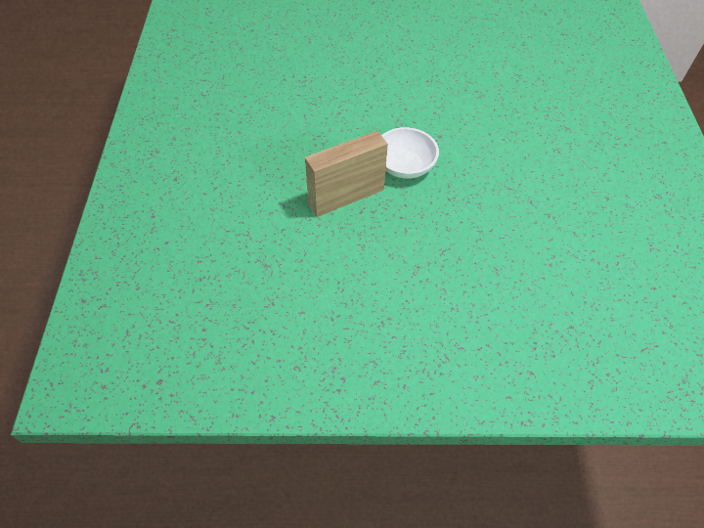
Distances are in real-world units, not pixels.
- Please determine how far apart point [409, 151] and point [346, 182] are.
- 134mm
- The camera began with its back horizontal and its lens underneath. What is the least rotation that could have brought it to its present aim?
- 34 deg
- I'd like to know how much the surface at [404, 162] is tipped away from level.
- 0 deg
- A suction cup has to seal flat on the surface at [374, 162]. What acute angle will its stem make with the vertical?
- 90 deg
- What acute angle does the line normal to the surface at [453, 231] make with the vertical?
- 0 deg
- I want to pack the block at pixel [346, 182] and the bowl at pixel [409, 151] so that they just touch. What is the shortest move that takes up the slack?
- 6mm
